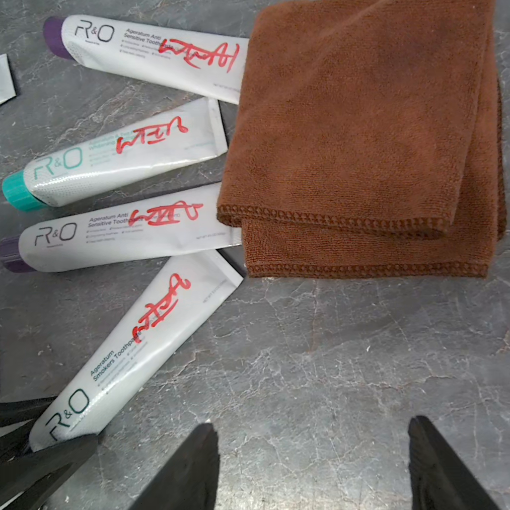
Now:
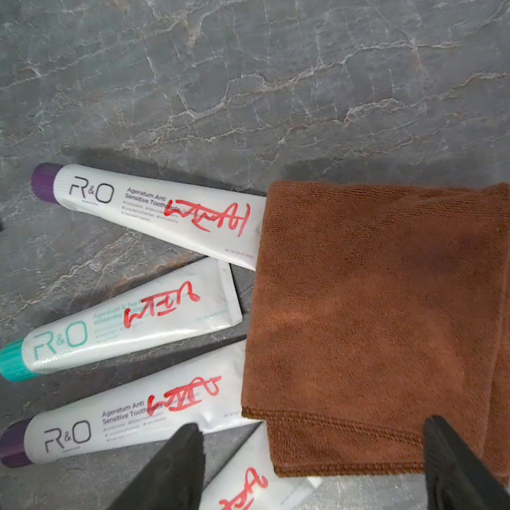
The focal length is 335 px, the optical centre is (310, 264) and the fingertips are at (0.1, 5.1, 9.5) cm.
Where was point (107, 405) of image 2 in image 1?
[95, 215]
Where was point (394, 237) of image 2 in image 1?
[370, 31]
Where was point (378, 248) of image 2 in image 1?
[356, 45]
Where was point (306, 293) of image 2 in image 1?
[285, 101]
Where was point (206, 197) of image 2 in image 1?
[199, 38]
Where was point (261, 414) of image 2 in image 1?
[235, 209]
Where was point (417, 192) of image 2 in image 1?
out of view
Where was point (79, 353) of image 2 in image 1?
[75, 179]
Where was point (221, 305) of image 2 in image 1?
[208, 137]
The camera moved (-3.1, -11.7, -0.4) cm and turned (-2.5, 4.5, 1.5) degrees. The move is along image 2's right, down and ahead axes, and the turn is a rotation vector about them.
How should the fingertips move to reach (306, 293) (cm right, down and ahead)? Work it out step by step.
Match in image 1: (285, 101)
Lens distortion: small
Corrected for the turn = (285, 101) rotated by (2.5, -4.5, -1.5) degrees = (253, 82)
Parallax in y = 82 − 293 = -211 px
Pixels from centre = 82 − 264 = -182 px
Depth = (focal length × move down − pixels from centre × move ahead) ÷ parallax = (335 × (-11.7) − (-182) × (-0.4)) ÷ (-211) = (-3919.5 − 72.8) ÷ (-211) = -3992.3 ÷ (-211) = 18.9 cm
Right of the camera = (x − centre x) × depth ÷ focal length = (306 − 310) × 18.9 ÷ 335 = -0.2 cm
Down from the camera = (y − centre y) × depth ÷ focal length = (293 − 264) × 18.9 ÷ 335 = 1.6 cm
From the fingertips = (right, down, depth) − fingertips = (-0.2, 1.6, 18.9) − (0.1, 5.1, 9.5) = (-0.3, -3.5, 9.4) cm
Would the fingertips close on that exact spot? no
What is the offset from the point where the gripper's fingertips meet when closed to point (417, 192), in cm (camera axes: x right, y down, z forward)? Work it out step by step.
Match in image 1: out of view, so can't triangulate
Estimated depth ≈ 19.3 cm
Right of the camera ≈ 6.2 cm
Down from the camera ≈ -3.9 cm
From the fingertips = (right, down, depth) − fingertips = (6.2, -3.9, 19.3) − (0.1, 5.1, 9.5) = (6.1, -9.0, 9.8) cm
Would the fingertips close on that exact spot? no
